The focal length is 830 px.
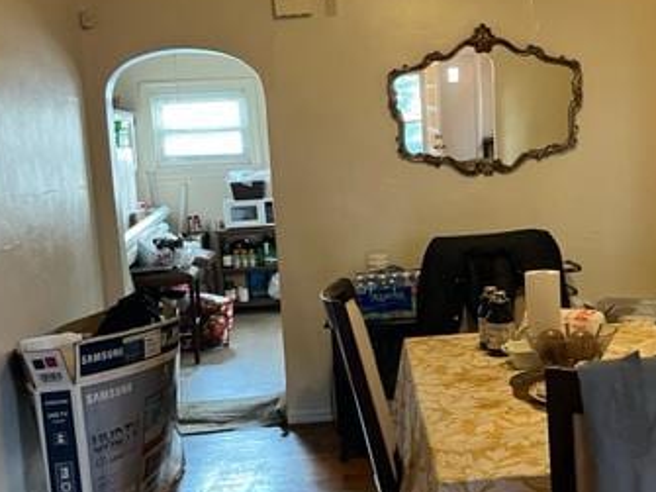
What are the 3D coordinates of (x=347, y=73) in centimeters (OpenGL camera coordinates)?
(10, 85, -413)

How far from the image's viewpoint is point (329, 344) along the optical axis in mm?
4256

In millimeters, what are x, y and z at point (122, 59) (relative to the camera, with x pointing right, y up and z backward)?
(-974, 896, -4196)

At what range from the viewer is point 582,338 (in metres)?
2.15

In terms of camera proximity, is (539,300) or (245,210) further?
(245,210)

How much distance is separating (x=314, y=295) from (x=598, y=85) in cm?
178

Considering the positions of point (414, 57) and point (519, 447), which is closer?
point (519, 447)

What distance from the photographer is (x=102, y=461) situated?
120 inches

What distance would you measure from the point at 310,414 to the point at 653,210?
2.05 metres

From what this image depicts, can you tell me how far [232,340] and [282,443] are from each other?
2.49 metres

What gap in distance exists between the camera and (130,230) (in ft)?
21.4

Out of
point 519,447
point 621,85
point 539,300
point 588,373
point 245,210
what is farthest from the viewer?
point 245,210

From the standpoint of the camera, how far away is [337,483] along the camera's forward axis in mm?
3487

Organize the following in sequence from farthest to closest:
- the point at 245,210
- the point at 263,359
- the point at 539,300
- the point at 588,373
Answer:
the point at 245,210
the point at 263,359
the point at 539,300
the point at 588,373

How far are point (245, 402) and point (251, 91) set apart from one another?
149 inches

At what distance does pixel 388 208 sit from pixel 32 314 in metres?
1.71

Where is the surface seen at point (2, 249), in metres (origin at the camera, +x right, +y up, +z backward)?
(-1.13, -0.01, -3.11)

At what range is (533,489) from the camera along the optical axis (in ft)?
5.11

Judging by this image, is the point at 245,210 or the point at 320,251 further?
the point at 245,210

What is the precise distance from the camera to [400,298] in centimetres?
394

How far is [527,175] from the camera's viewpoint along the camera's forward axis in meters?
4.12

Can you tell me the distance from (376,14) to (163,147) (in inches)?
161

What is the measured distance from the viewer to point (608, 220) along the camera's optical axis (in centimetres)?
412
